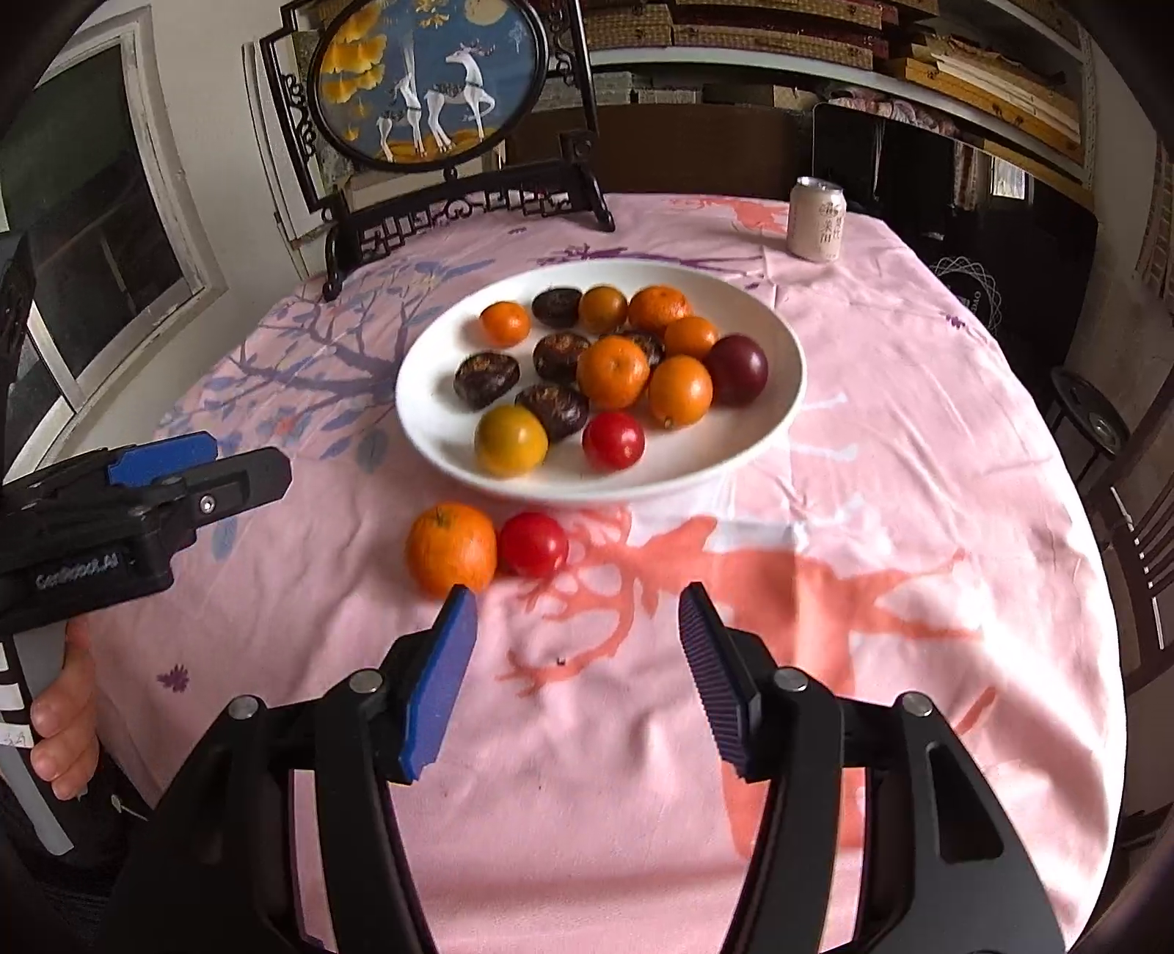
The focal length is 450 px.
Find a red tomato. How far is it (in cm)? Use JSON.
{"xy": [613, 439], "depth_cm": 21.5}
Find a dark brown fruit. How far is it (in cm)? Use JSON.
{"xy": [486, 376], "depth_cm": 26.8}
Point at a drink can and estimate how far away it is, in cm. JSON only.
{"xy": [817, 216], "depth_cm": 36.8}
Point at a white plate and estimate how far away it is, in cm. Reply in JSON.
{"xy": [682, 459], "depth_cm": 23.3}
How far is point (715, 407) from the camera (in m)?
0.257
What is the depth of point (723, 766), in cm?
13.9
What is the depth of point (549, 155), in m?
1.038
